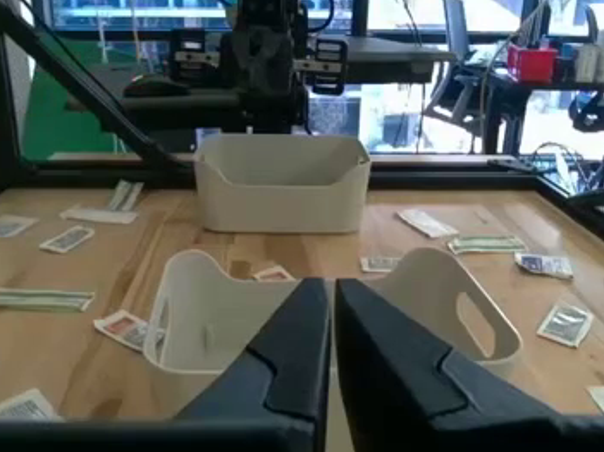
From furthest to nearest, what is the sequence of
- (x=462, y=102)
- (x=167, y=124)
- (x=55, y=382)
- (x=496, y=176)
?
1. (x=462, y=102)
2. (x=167, y=124)
3. (x=496, y=176)
4. (x=55, y=382)

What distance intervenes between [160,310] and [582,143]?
12.347ft

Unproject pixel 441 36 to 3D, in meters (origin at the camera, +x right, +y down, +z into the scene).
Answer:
(0.896, -1.224, 3.575)

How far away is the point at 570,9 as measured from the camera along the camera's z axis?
3533 millimetres

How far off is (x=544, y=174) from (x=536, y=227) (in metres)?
0.183

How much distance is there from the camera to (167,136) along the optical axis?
1.070 meters

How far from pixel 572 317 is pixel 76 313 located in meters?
0.412

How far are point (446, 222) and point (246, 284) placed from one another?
351 mm

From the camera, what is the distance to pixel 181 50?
579mm

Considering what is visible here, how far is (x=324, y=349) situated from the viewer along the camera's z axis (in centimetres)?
7.6

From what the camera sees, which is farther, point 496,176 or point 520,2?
point 520,2

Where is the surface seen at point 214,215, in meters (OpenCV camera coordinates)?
(-0.097, -0.012, 0.609)

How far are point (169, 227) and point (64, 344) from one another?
9.19 inches

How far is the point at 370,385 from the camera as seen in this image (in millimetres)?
78

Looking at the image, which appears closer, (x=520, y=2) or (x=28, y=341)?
(x=28, y=341)

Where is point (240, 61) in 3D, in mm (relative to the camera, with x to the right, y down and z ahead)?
(-60, -159, 528)

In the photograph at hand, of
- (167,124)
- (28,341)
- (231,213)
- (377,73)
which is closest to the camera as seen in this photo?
(28,341)

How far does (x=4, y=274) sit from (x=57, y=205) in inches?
7.51

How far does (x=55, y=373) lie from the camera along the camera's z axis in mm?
381

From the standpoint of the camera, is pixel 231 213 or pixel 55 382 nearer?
pixel 55 382

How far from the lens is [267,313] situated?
39.5 centimetres

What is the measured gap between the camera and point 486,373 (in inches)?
2.69

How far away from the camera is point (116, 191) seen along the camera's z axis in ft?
2.393
